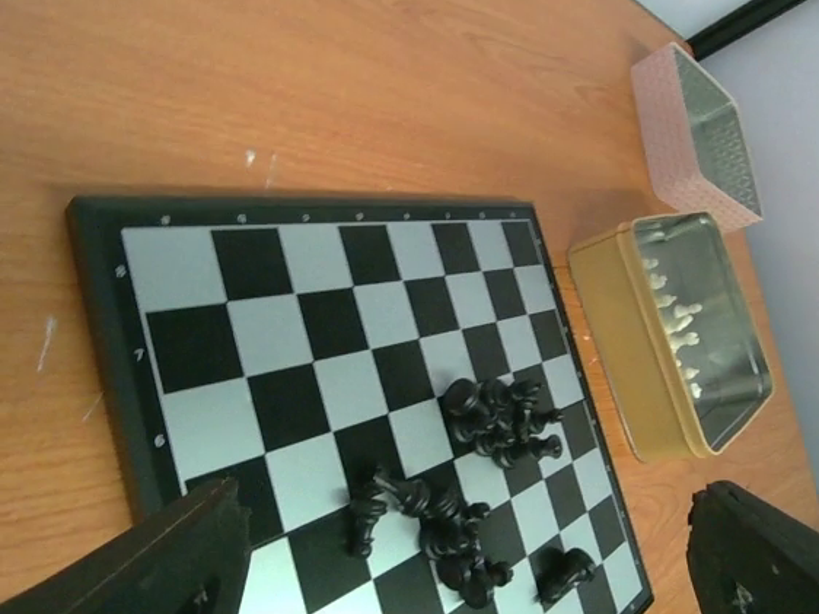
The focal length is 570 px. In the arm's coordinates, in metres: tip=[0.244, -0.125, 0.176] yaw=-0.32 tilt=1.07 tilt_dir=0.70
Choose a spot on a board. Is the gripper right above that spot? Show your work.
Board: at (283, 340)
Where the gripper would land: (176, 534)
Gap right in the image: about 0.030 m
Gap up in the image: about 0.078 m
Image right, in the arm's axes = (cos(yaw), sin(yaw)) = (cos(-0.32), sin(-0.32)) = (0.949, -0.315)
Image up, in the arm's axes = (-sin(yaw), cos(yaw)) = (0.315, 0.949)
Move = gap right * image right + gap up * image up = 0.030 * (0.949, -0.315) + 0.078 * (0.315, 0.949) = (0.053, 0.065) m
New position = tip + move = (0.244, -0.125) + (0.053, 0.065) = (0.297, -0.060) m
Distance to move = sqrt(0.053^2 + 0.065^2) = 0.084 m
Lined up (within 0.02 m)? 0.084 >= 0.02, so no
